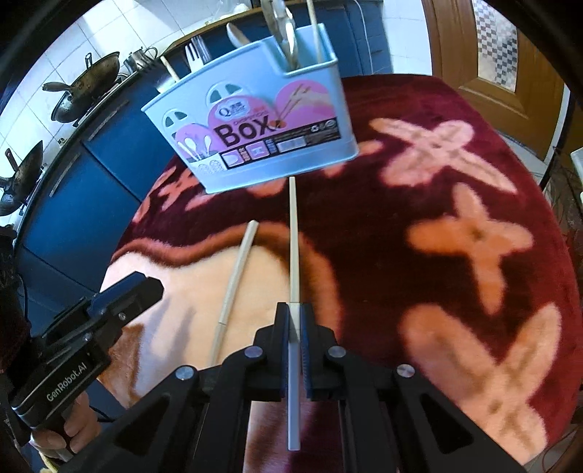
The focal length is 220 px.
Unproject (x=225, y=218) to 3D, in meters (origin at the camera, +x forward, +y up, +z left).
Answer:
(0.216, 0.034, 0.067)

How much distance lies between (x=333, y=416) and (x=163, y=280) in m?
0.20

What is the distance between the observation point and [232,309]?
0.16 m

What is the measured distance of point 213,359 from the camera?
14.3cm

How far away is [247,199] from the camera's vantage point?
220 millimetres

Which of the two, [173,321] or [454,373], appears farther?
[173,321]

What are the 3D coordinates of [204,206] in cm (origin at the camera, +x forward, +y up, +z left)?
(24.2, 5.3, 10.2)

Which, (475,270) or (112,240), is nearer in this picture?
(475,270)

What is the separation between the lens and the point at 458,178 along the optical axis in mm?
151

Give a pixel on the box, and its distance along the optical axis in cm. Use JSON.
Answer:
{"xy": [255, 145], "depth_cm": 19.7}

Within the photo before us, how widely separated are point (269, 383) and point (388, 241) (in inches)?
4.75

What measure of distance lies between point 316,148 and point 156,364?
25.4cm

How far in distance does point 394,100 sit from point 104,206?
2.499 ft

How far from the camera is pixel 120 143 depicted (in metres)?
0.43

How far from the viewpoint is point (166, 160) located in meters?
0.57

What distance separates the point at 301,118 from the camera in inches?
6.80

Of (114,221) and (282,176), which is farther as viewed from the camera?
(114,221)

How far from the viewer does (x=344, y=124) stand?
0.18 meters
